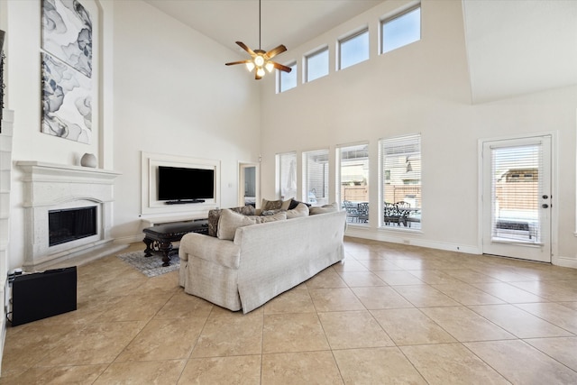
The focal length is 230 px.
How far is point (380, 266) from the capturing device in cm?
350

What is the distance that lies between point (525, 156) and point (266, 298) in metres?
4.59

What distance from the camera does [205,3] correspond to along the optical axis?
5164 mm

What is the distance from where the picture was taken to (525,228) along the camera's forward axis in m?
3.72

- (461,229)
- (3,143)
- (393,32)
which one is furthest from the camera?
(393,32)

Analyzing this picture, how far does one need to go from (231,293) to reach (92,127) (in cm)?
434

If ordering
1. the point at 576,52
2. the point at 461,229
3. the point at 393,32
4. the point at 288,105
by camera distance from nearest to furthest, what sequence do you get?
the point at 576,52 < the point at 461,229 < the point at 393,32 < the point at 288,105

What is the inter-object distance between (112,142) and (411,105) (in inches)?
243

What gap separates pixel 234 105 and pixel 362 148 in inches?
161

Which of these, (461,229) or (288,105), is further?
(288,105)

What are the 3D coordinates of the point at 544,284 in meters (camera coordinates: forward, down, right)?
(2.80, 1.11, 3.11)

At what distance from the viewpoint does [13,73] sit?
9.77 ft

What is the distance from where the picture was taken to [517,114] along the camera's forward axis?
374 centimetres

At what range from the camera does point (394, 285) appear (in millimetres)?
2812

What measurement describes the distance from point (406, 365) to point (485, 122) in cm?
430

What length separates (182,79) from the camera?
5.88m

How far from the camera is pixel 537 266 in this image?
3.43m

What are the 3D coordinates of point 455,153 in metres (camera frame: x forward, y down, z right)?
(4.28, -0.72, 3.10)

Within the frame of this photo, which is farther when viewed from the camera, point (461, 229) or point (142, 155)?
point (142, 155)

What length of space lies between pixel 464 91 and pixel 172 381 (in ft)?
18.3

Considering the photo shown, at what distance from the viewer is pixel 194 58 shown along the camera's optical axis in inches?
240

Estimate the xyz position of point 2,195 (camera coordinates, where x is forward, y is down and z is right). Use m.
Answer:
(1.37, 0.02, -1.70)
